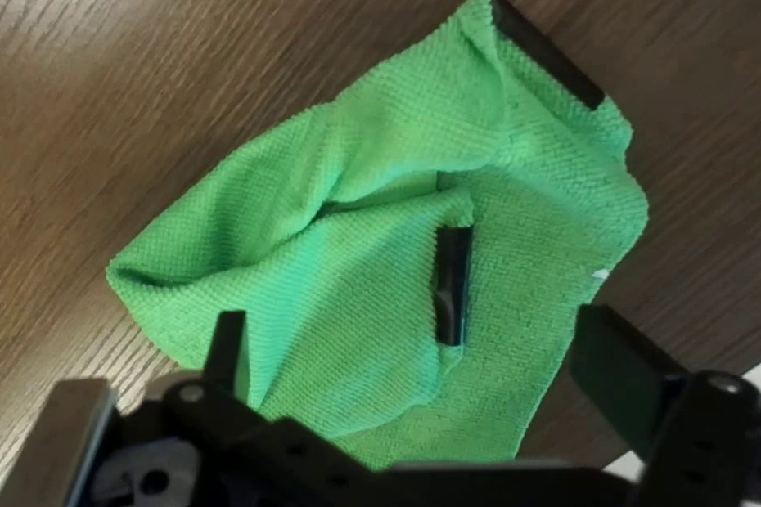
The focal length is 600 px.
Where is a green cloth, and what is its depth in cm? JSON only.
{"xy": [455, 143], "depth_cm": 17.8}
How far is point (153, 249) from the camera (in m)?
0.210
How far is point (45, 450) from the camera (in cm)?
9.7
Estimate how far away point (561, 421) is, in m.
0.262
